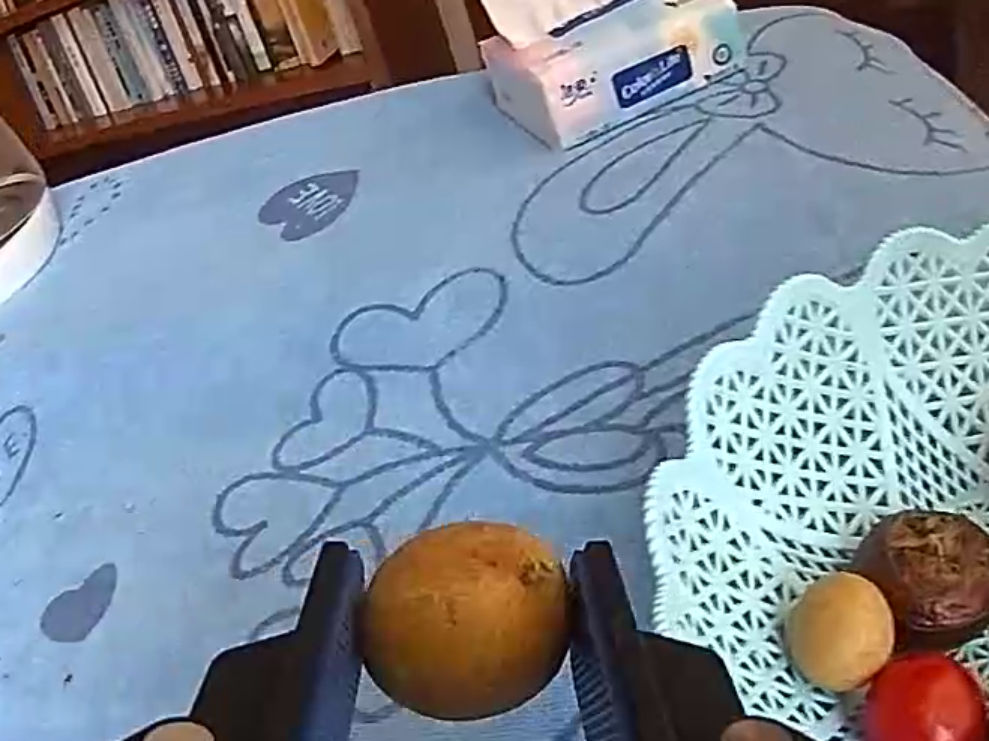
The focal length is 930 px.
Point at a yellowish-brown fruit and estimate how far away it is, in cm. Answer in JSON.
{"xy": [464, 620], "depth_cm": 10.9}
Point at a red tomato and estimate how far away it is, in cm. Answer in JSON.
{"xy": [922, 716], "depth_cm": 16.7}
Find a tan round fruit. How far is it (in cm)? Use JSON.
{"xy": [839, 627], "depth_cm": 18.7}
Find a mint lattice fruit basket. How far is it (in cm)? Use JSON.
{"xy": [872, 396], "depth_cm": 24.8}
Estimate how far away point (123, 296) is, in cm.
49.8
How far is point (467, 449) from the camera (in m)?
0.320
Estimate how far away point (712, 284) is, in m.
0.351
